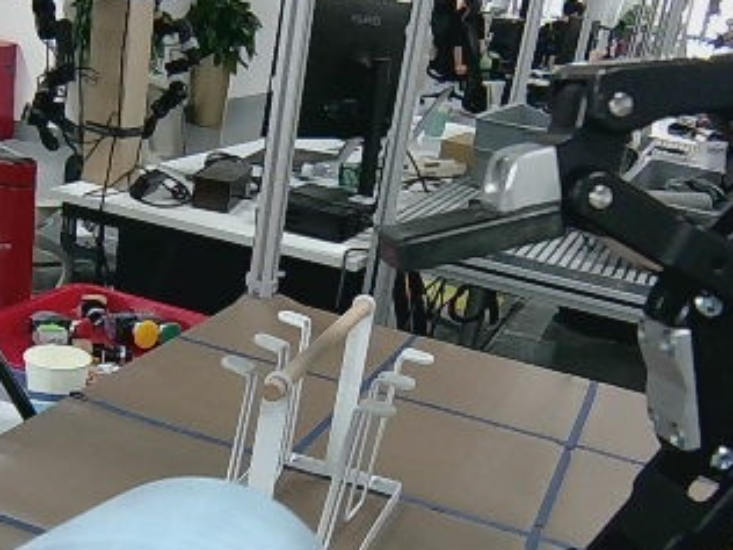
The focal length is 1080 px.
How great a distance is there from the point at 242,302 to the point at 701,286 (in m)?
1.21

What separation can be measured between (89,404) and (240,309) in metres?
0.39

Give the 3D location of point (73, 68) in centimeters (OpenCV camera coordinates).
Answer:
(-59.7, -41.8, 220.6)

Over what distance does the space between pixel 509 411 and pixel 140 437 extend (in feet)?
1.46

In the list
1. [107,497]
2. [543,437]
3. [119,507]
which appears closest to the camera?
[119,507]

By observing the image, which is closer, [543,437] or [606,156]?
[606,156]

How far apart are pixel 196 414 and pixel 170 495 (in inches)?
35.81

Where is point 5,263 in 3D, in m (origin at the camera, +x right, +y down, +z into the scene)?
(-0.481, -0.016, 1.417)

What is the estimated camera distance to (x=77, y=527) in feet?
0.53

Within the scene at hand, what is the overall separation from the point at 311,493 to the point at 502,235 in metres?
0.74

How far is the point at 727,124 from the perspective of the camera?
26.3 centimetres

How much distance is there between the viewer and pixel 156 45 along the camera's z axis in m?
2.33

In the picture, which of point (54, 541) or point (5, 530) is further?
point (5, 530)

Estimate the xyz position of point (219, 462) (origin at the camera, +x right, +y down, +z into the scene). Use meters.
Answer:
(-0.136, 0.174, 0.980)

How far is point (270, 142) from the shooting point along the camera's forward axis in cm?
140.9

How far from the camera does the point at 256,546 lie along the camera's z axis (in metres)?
0.17

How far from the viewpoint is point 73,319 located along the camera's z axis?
1391 millimetres

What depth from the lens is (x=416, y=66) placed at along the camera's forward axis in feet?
6.60

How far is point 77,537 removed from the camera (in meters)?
0.15

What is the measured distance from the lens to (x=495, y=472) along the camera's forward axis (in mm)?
1066

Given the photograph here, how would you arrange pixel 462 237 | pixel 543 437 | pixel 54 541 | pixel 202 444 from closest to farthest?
pixel 54 541, pixel 462 237, pixel 202 444, pixel 543 437

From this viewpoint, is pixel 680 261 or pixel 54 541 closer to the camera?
pixel 54 541

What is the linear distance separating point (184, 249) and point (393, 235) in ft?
6.52
